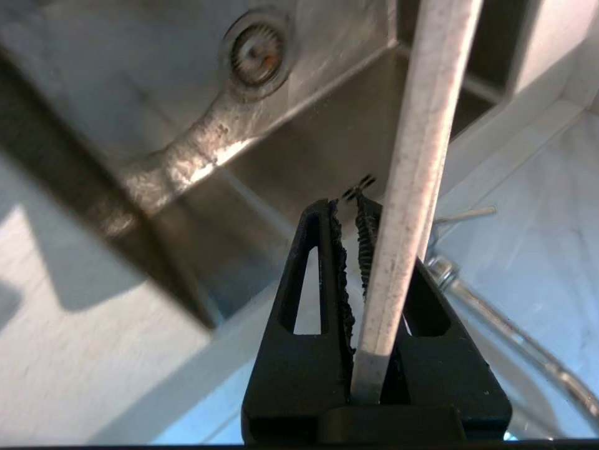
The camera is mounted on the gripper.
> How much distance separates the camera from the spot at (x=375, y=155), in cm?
Roughly 54.5cm.
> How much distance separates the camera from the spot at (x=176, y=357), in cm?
Roughly 41.1cm.
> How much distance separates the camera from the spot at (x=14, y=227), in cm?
Roughly 22.7cm.
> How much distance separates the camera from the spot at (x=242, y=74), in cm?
Roughly 51.8cm.
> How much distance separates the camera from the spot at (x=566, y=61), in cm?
Roughly 58.6cm.
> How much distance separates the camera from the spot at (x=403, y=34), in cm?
Roughly 62.0cm.
